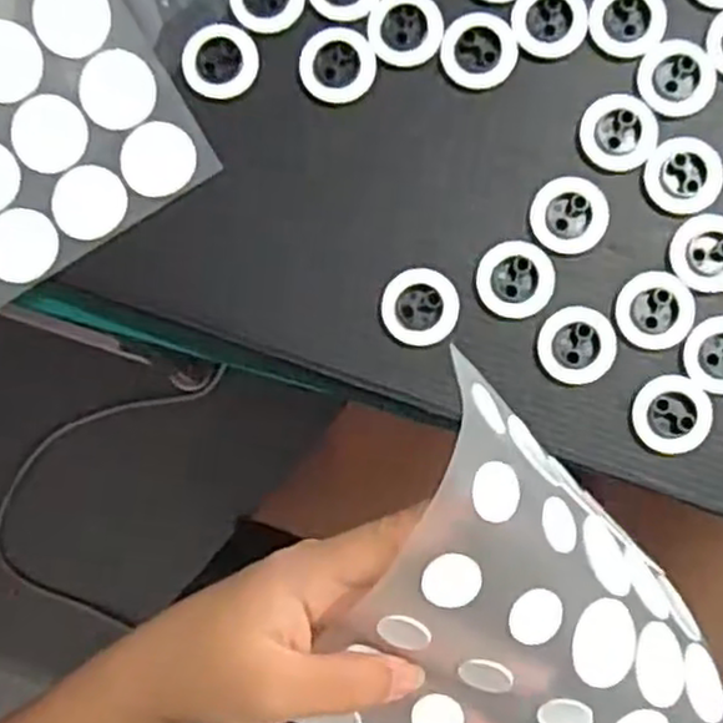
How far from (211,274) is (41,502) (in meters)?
0.904

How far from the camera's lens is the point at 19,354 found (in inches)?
42.57

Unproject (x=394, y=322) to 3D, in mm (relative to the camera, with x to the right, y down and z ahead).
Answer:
(12, -14, 323)

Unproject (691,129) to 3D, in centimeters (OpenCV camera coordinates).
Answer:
(12.2, -8.5, 33.4)

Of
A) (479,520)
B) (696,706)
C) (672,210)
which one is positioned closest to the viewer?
(479,520)

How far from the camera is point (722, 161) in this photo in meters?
0.332

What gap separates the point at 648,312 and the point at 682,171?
0.054 metres

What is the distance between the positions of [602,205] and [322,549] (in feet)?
0.548

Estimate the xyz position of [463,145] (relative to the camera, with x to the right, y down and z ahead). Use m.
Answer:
(0.038, -0.080, 0.335)

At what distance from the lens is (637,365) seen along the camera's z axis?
1.057 ft

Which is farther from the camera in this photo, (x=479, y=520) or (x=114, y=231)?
(x=114, y=231)

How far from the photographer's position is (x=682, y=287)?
0.325 meters

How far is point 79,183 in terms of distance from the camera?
0.332 meters

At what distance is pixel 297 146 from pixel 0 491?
914mm

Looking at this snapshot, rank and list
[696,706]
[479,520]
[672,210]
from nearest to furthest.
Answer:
[479,520]
[696,706]
[672,210]

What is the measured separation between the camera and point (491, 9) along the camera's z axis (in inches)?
13.38

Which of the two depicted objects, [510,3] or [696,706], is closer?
[696,706]

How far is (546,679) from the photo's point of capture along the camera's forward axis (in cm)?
27.1

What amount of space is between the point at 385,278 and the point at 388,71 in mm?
79

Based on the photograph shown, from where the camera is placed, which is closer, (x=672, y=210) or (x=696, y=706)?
(x=696, y=706)

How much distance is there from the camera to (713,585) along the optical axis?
0.529 meters

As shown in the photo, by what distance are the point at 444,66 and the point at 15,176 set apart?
6.63 inches

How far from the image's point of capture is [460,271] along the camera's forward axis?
12.88 inches
